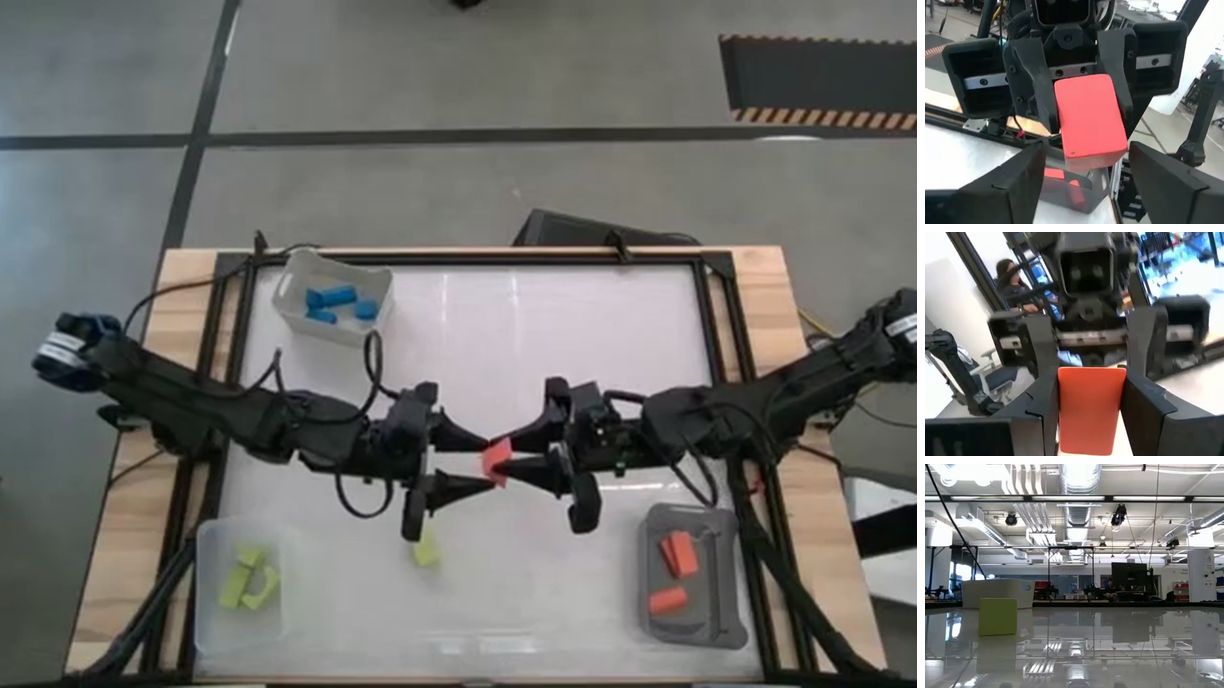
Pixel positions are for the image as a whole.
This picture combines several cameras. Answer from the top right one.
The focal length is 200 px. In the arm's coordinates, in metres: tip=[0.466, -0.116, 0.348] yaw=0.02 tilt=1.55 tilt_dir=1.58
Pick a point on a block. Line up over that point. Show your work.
Block: at (1091, 118)
Spot straight below the gripper: (1088, 148)
Gap right in the image ≈ -0.009 m
Gap up in the image ≈ -0.010 m (as if seen from straight overhead; perspective puts the point's pixel above the landing spot)
Image right, in the arm's axes = (cos(yaw), sin(yaw)) = (cos(0.02), sin(0.02)) = (1.000, 0.020)
Image up, in the arm's axes = (-sin(yaw), cos(yaw)) = (-0.020, 1.000)
Move = gap right × image right + gap up × image up = -0.009 × (1.000, 0.020) + (-0.010) × (-0.020, 1.000) = (-0.009, -0.010) m
Goal = tip + move = (0.466, -0.116) + (-0.009, -0.010) = (0.457, -0.126) m
Distance to move = √((-0.009)² + (-0.010)²) = 0.013 m
Lined up before moving (within 0.02 m)? 0.013 < 0.02, so yes
